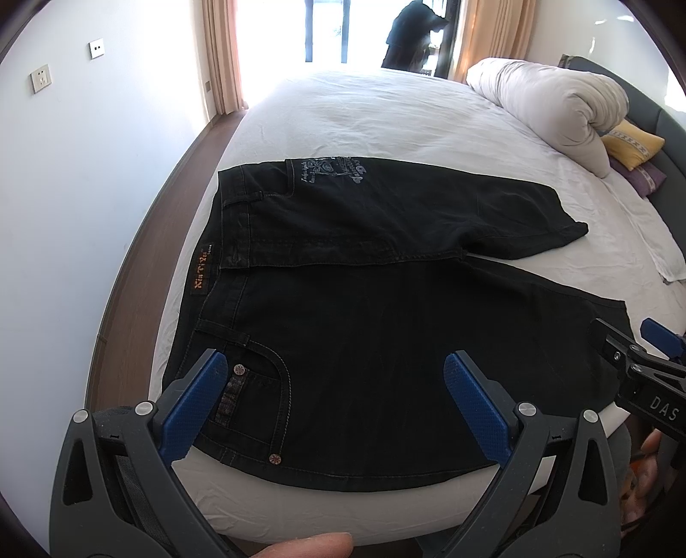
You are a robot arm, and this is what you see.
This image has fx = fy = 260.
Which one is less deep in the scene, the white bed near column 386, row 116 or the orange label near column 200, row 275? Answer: The orange label
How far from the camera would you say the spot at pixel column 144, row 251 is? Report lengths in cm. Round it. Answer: 126 cm
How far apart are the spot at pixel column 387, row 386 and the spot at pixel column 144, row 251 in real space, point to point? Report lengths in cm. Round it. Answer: 159 cm
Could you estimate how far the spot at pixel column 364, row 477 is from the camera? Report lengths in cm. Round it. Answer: 19 cm
